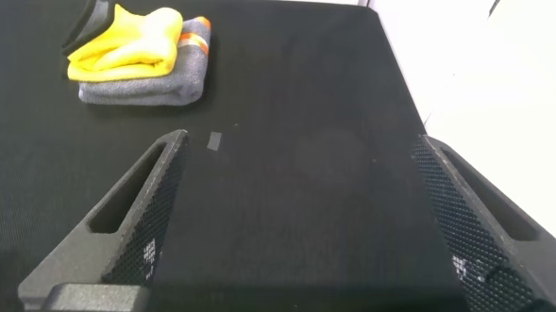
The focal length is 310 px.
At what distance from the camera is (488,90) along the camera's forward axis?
330 mm

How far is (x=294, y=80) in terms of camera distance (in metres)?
0.488

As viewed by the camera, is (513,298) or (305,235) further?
(305,235)

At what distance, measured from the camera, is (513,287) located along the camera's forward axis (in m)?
0.072

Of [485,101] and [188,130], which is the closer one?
[485,101]

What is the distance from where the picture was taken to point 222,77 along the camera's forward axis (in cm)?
48.3

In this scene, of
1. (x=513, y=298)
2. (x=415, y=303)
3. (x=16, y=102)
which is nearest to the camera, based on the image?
(x=513, y=298)

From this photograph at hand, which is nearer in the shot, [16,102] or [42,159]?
[42,159]

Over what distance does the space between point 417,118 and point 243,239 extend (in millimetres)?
311

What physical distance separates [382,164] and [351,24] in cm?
37.4

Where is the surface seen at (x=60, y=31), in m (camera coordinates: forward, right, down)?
(0.550, -0.396, -0.227)

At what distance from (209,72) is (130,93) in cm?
13.3

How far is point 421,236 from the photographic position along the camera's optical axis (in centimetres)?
32.6

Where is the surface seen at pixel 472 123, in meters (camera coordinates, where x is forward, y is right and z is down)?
(0.355, 0.226, -0.038)

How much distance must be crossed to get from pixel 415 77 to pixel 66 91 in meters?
0.532

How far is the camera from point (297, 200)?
0.344m

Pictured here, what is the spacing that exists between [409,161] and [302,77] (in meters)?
0.212

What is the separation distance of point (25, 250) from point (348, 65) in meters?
0.500

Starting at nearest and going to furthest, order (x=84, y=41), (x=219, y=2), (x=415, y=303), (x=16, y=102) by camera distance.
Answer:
1. (x=415, y=303)
2. (x=84, y=41)
3. (x=16, y=102)
4. (x=219, y=2)

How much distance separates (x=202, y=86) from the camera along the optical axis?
0.433 metres

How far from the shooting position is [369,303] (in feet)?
0.913

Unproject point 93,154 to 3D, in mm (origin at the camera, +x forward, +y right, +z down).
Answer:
(370, -225, -2)

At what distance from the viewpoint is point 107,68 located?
38.7cm
